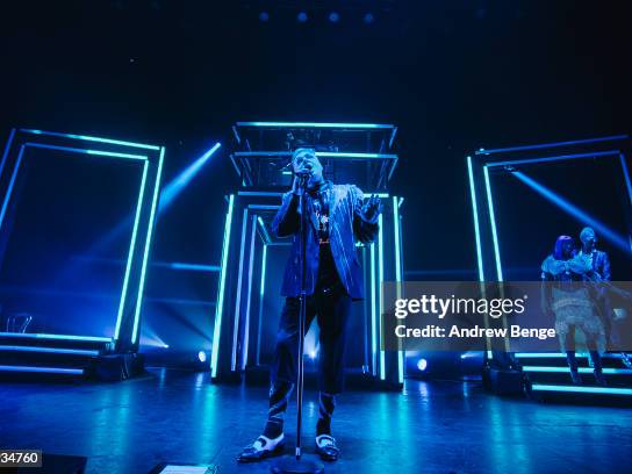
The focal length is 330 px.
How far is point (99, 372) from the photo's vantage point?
425cm

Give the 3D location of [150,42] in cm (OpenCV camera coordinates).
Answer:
(-243, -286, 482)

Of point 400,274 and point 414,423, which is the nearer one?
point 414,423

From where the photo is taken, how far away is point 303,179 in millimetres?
1987

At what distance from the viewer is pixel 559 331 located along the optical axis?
160 inches

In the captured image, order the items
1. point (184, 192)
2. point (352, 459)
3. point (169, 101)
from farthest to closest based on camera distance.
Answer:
point (184, 192), point (169, 101), point (352, 459)

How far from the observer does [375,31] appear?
4665 mm

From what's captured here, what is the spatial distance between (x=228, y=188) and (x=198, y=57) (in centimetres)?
265

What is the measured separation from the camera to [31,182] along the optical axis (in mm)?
6187

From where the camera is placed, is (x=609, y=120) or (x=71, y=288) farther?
(x=71, y=288)

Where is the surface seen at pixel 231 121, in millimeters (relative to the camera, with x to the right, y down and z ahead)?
(-1585, -2176, 6174)

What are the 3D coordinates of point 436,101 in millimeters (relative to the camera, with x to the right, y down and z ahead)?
(2086, -2348, 5676)

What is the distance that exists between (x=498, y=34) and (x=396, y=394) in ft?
16.5

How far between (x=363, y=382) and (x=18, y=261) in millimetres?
6466

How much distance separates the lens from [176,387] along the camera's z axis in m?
3.90

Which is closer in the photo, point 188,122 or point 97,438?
point 97,438

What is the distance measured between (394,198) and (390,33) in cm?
233

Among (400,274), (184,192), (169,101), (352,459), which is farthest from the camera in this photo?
(184,192)

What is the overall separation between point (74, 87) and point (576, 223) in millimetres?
9446

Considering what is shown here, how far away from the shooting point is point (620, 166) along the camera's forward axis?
16.5 ft

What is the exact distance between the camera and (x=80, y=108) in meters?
5.67

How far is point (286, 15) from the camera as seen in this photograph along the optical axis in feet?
14.9

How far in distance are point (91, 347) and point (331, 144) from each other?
4823 mm
